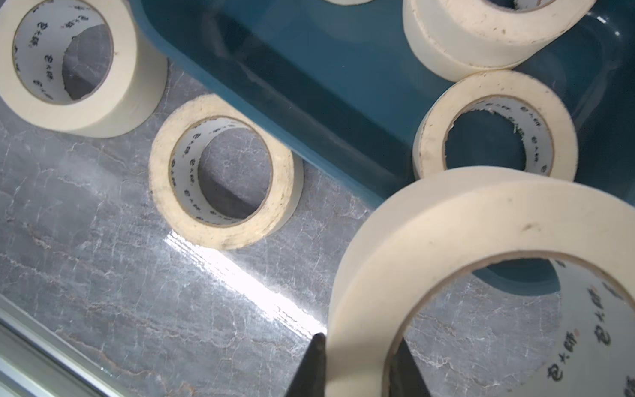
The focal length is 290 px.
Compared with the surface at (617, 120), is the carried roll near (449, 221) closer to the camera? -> Yes
